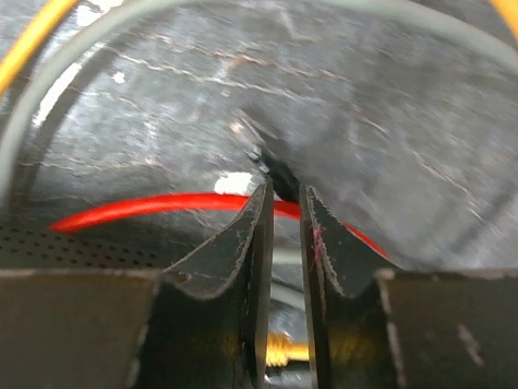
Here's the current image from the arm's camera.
In 3D, how far are the fingertips from the yellow connector at (x=282, y=351)?
67 mm.
